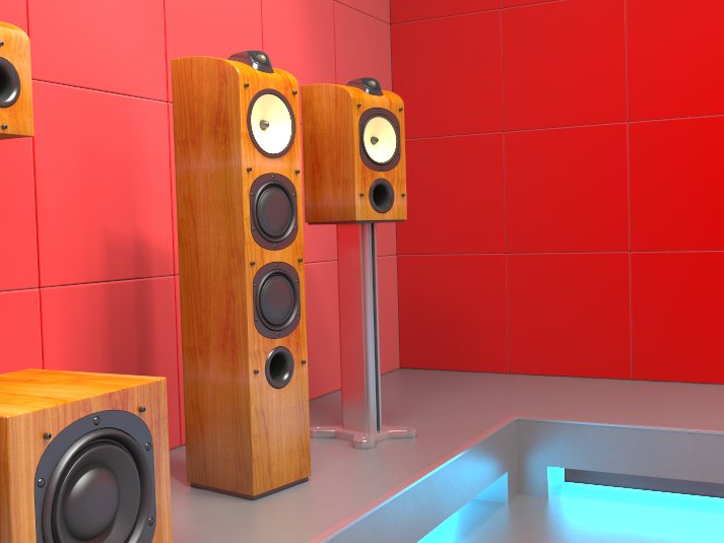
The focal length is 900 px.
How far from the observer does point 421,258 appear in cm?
389

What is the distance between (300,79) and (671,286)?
5.24 ft

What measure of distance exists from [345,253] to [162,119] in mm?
651

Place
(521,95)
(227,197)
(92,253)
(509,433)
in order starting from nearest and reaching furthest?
(227,197) < (92,253) < (509,433) < (521,95)

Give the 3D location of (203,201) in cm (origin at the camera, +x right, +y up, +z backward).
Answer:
(-37, 17, -213)

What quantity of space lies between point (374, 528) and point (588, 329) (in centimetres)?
183

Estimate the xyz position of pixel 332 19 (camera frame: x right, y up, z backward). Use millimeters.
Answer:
(-113, 965, -3444)

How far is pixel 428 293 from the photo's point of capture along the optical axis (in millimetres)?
3883

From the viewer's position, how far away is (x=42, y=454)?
1.39 metres

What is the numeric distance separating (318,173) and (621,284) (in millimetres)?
1473

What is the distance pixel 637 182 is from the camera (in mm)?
3448

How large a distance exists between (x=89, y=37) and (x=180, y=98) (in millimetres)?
368

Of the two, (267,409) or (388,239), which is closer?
(267,409)

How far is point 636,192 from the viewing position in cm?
345

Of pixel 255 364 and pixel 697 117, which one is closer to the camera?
pixel 255 364

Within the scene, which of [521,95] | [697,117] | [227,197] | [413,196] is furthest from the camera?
[413,196]

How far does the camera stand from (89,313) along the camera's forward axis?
2321 millimetres

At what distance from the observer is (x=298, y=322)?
2194mm

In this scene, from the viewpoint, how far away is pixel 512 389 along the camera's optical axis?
3.39 metres

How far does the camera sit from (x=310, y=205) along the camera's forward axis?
8.74ft

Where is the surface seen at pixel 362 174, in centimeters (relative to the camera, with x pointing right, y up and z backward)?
(0, 27, -253)

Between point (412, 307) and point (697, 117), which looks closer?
point (697, 117)

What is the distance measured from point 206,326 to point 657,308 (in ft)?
6.51
